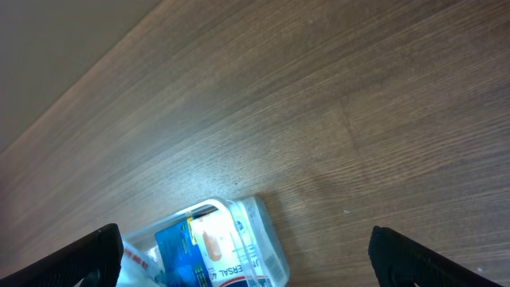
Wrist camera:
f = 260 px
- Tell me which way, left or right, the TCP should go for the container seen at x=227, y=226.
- Left
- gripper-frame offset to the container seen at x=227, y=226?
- 1.2 in to the left, then 5.4 in down, then 6.1 in forward
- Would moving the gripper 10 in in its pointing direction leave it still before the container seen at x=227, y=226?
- No
